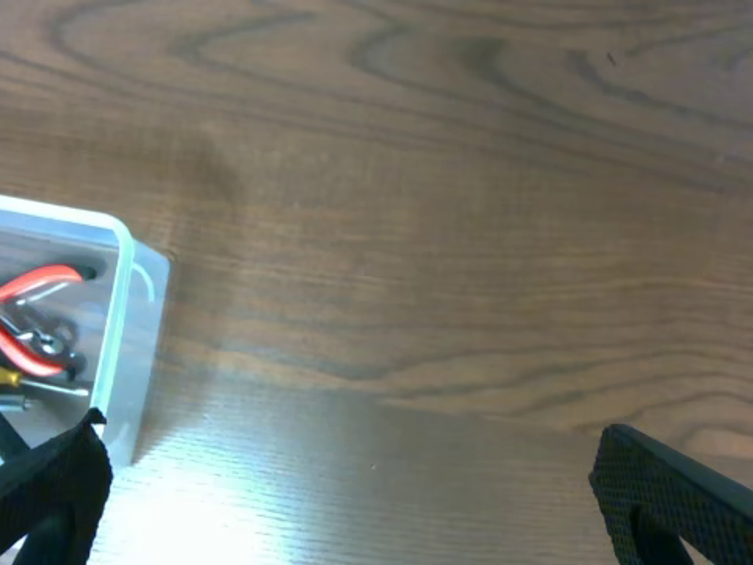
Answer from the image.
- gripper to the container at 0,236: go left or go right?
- left
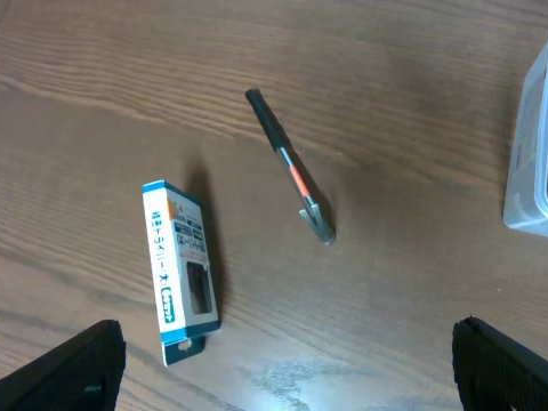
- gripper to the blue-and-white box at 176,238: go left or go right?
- left
